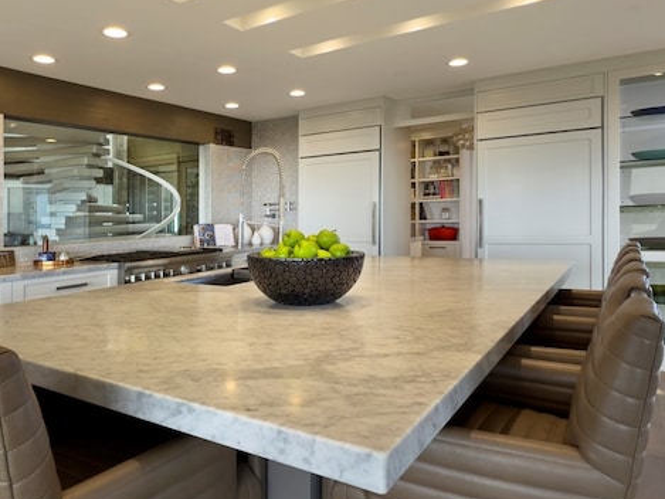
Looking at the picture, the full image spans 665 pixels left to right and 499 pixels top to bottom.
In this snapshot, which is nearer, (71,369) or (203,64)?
(71,369)

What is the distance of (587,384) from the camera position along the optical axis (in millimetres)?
978

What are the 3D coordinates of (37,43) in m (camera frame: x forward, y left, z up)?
(3.07, 1.81, 1.27)

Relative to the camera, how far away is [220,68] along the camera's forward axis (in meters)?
3.77

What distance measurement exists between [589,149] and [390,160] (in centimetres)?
171

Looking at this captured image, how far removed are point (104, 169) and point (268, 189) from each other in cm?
184

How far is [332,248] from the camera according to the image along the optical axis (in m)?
1.54

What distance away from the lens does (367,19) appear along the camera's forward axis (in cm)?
294

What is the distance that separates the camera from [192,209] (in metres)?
5.34

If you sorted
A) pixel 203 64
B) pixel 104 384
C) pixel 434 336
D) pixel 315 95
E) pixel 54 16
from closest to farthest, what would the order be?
pixel 104 384 < pixel 434 336 < pixel 54 16 < pixel 203 64 < pixel 315 95

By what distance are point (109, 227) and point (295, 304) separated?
11.6 feet

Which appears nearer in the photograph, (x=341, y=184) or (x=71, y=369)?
(x=71, y=369)

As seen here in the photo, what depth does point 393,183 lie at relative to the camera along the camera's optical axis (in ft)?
16.9

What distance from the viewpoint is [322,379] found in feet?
2.71

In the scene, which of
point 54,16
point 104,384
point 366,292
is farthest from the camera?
point 54,16

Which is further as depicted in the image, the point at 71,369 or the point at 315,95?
the point at 315,95

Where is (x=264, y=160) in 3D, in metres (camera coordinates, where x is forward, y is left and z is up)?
(5.80, 0.77, 1.00)

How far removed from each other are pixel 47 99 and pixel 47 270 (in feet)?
4.72

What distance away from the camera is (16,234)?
372 centimetres

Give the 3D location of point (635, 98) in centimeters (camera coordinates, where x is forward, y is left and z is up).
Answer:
(398, -221, 110)

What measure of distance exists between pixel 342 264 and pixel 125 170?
3.81 meters

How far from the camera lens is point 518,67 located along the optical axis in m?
4.01

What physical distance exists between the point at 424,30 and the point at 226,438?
3010 mm
